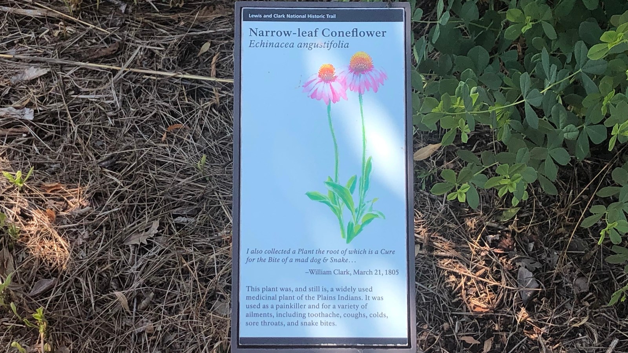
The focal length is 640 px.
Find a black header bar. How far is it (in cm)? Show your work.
Pixel: (322, 15)
Edge pixels: (241, 14), (402, 15)
Size in the image = sqrt((402 - 241)^2 + (15 - 14)^2) = 161 px
Physical size: about 17.6 cm
Depth = focal length * physical size / size in the image = 640 * 17.6 / 161 = 70.0 cm
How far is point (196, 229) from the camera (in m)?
0.903
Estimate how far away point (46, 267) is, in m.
0.884
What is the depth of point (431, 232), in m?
0.911
